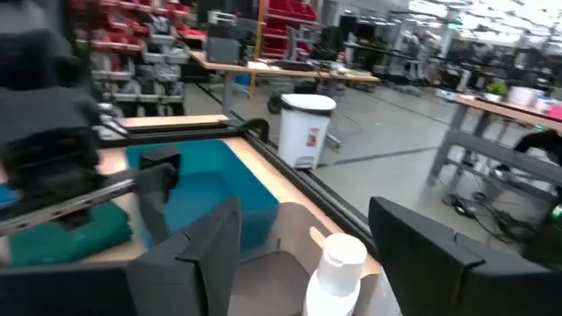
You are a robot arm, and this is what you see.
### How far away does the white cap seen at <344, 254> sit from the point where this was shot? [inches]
Approx. 7.0 in

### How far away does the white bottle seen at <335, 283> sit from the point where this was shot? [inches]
Approx. 7.1 in

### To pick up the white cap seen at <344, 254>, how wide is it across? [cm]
Approx. 2.8 cm

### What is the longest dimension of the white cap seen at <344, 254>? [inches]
Approx. 1.5 in

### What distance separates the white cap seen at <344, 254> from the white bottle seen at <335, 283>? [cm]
Approx. 2.0 cm

